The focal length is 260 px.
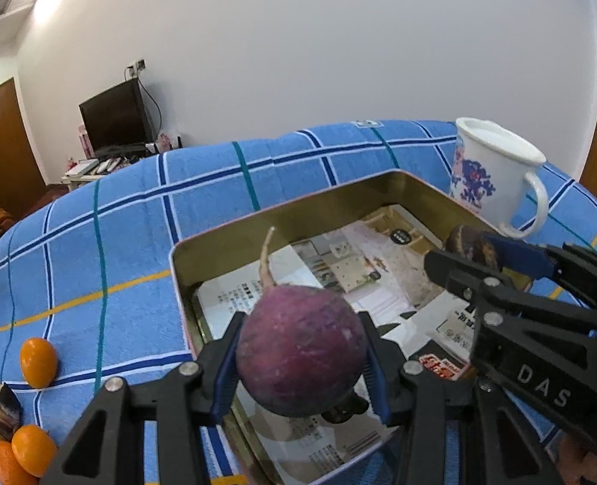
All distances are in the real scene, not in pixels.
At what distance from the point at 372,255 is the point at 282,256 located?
0.07 metres

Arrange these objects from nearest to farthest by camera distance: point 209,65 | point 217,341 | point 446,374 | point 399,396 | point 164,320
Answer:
point 399,396 < point 217,341 < point 446,374 < point 164,320 < point 209,65

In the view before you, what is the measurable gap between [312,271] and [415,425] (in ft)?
0.47

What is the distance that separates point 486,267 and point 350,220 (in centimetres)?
13.9

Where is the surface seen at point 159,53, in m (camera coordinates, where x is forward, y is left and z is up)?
(1.055, 0.795, 1.093)

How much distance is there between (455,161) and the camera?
21.2 centimetres

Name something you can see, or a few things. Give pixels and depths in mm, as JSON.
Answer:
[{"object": "blue checked cloth", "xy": [137, 225], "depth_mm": 205}, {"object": "gold-lined metal tin", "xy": [292, 212], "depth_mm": 187}, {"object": "round purple radish", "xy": [300, 354], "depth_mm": 69}]

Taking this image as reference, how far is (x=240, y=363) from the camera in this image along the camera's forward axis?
0.08 meters

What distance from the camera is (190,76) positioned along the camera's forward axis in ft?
3.68

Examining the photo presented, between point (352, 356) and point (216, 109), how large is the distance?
4.717 ft

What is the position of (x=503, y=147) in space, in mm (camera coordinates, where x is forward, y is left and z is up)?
(153, -165, 79)

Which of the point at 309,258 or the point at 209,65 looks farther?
the point at 209,65

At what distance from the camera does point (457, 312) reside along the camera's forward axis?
0.493 feet

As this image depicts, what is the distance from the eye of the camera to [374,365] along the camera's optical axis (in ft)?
0.26

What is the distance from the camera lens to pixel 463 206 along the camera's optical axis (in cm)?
16.8

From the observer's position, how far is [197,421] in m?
0.06

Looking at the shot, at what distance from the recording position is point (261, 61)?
98.6cm

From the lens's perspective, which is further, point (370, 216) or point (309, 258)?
point (370, 216)
